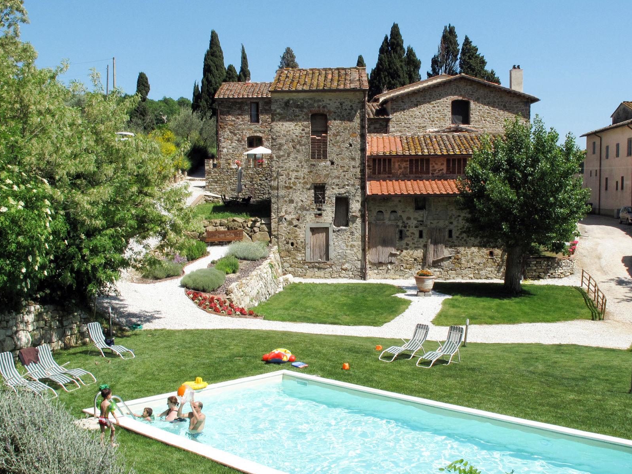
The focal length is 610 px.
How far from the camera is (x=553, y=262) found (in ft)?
100

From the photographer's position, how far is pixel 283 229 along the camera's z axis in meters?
30.8

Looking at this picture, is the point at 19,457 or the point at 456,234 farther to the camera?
the point at 456,234

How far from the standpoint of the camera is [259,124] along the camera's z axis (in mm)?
40418

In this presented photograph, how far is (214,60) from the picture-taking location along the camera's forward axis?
58481mm

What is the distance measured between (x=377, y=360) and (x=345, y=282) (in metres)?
14.2

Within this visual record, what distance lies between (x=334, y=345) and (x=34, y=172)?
929 centimetres

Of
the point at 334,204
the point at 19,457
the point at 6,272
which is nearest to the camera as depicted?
the point at 19,457

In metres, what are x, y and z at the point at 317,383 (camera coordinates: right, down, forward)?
(0.04, 3.46, 14.26)

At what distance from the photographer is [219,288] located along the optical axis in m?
23.9

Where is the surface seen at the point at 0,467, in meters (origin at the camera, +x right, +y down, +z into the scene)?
(-3.64, 2.67, 6.84)

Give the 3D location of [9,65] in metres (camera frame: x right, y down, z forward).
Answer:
(-8.83, -4.94, 17.50)

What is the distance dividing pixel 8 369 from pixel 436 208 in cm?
2240

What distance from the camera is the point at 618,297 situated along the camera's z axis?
27.1 metres

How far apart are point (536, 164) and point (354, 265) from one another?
9.74m

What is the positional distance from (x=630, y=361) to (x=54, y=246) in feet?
50.0

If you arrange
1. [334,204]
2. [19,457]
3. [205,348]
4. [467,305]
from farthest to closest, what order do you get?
[334,204], [467,305], [205,348], [19,457]

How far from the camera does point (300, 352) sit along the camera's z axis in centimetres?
1638

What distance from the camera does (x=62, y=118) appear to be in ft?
56.5

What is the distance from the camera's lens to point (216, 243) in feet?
101

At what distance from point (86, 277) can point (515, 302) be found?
57.3 feet

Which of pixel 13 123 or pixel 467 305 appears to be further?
pixel 467 305
